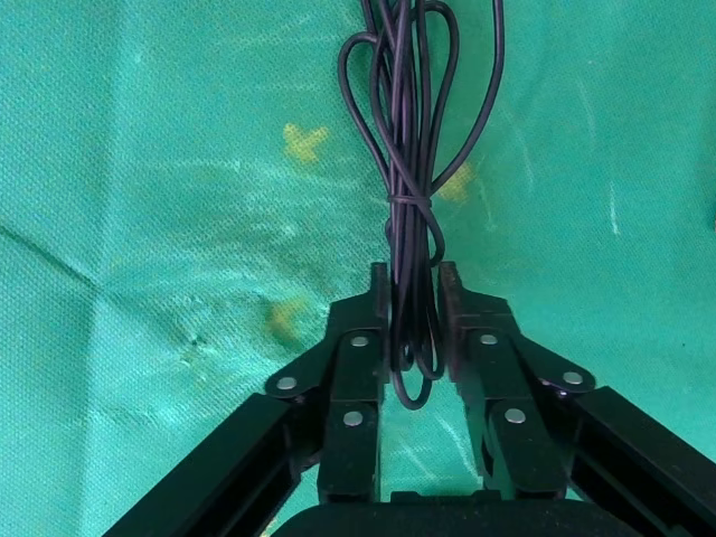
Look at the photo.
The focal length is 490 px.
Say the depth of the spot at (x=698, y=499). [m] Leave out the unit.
0.068
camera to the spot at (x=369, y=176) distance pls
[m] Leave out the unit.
0.163
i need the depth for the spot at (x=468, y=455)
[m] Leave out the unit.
0.197
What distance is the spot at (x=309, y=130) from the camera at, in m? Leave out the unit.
0.156
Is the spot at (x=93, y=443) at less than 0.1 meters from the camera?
no
